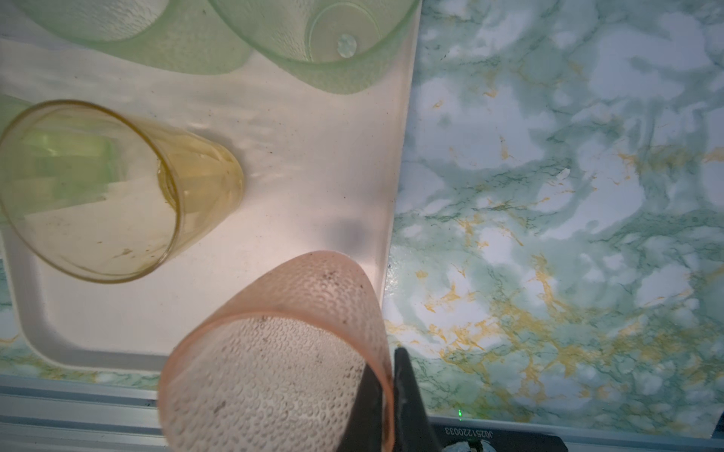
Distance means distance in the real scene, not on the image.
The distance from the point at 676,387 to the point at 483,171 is 29.1 cm.
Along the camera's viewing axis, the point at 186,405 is 8.0 cm out.
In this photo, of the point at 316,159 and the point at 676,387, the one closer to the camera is the point at 316,159.
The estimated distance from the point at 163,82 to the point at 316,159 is 10.8 cm.
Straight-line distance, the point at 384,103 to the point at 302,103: 5.6 cm.
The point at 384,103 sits 17.6 cm from the camera.
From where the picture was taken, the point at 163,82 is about 16.7 cm away.
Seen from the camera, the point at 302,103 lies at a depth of 17.4 cm.
